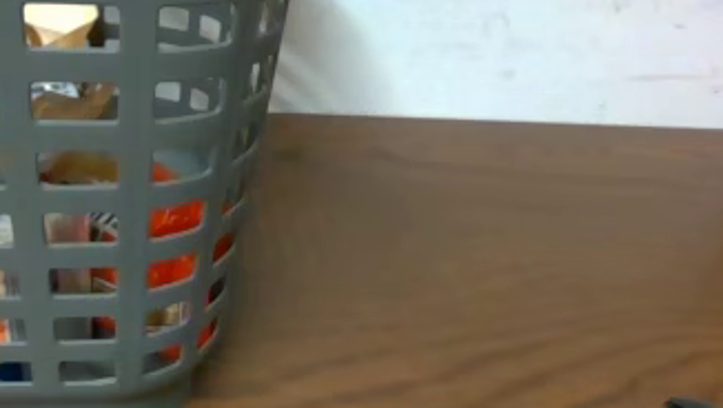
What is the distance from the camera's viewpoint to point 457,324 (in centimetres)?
40.9

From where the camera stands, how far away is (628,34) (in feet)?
2.160

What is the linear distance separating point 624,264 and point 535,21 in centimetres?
24.1

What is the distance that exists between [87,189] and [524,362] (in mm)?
256

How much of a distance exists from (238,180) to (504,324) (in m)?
0.213

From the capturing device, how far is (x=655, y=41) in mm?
666

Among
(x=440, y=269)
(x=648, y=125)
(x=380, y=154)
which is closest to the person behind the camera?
(x=440, y=269)

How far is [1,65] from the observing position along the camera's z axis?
0.189 metres

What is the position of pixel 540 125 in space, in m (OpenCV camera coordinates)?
(0.159, -0.072, 0.686)

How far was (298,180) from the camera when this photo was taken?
0.527m

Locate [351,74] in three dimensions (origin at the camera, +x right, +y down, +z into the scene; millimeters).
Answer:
(-11, -112, 625)

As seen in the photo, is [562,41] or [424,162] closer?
[424,162]

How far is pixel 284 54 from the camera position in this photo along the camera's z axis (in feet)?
1.984

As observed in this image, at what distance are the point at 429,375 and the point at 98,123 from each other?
22.4cm

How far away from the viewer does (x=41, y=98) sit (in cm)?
20.7

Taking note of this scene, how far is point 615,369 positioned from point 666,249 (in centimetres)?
14.9

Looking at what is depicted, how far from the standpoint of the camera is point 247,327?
1.235 ft

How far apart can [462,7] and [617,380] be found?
340 mm

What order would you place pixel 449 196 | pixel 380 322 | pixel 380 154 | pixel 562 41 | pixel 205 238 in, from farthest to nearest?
pixel 562 41 → pixel 380 154 → pixel 449 196 → pixel 380 322 → pixel 205 238

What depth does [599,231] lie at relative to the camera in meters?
0.526

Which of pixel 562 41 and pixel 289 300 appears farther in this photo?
pixel 562 41

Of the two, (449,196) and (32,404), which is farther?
(449,196)

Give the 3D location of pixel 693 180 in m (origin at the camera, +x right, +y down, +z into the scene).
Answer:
(0.264, -0.019, 0.624)
